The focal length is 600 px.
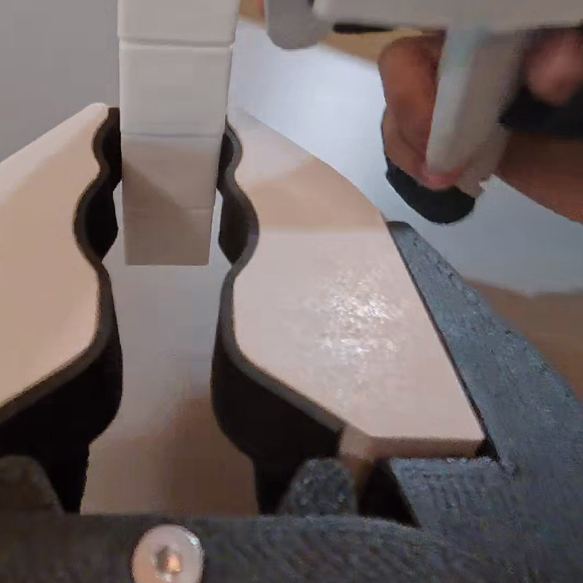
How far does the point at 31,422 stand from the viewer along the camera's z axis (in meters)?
0.067

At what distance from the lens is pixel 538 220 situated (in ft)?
0.925

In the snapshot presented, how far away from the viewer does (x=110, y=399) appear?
0.081 m

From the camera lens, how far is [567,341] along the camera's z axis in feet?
0.812

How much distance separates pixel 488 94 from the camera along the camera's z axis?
137 mm

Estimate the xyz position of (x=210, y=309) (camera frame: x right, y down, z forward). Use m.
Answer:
(-0.030, 0.005, 0.218)

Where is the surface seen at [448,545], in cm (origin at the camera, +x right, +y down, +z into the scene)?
(1.2, 2.0, 6.1)

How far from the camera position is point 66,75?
0.887 ft

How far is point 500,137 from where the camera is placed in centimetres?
19.0

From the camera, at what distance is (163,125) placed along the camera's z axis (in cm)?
10.5

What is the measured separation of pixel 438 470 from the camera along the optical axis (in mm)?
70

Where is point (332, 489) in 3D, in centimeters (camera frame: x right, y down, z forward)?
(0.3, 1.8, 6.6)
